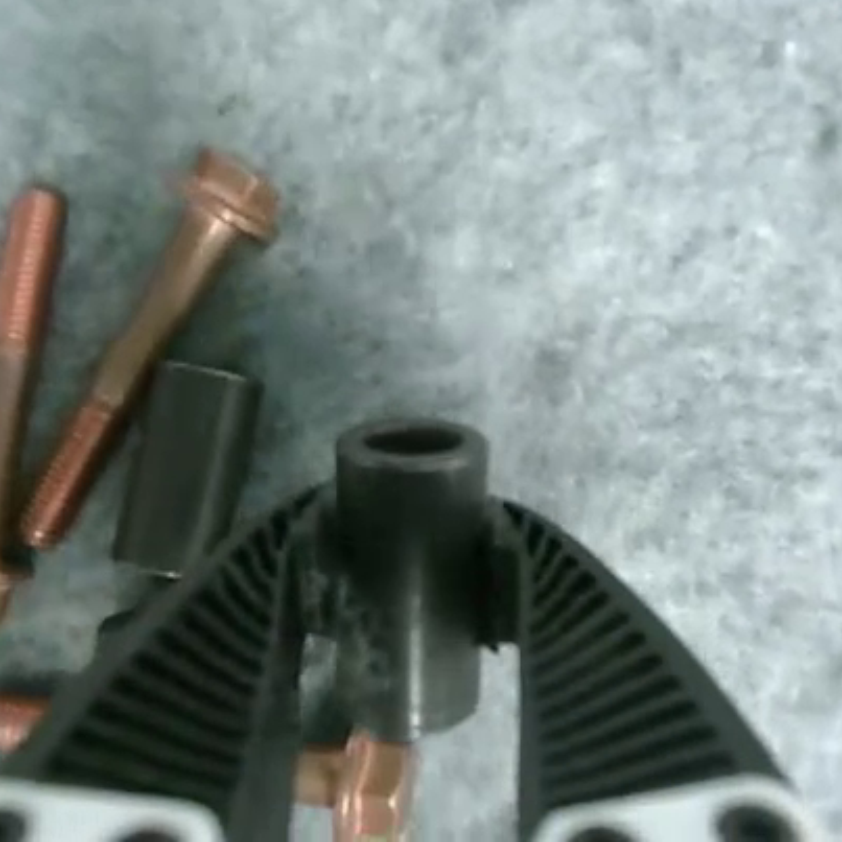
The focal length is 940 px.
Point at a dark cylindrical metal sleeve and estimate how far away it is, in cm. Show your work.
Position in the image: (410, 477)
Edges: (412, 421), (412, 738)
Size in pixels = 738 - 421 = 317 px
True size: about 3.9 cm
Distance = focal length * true size / size in pixels = 940 * 3.9 / 317 = 11.6 cm
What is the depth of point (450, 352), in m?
0.159
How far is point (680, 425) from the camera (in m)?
0.155
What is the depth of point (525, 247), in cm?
16.0
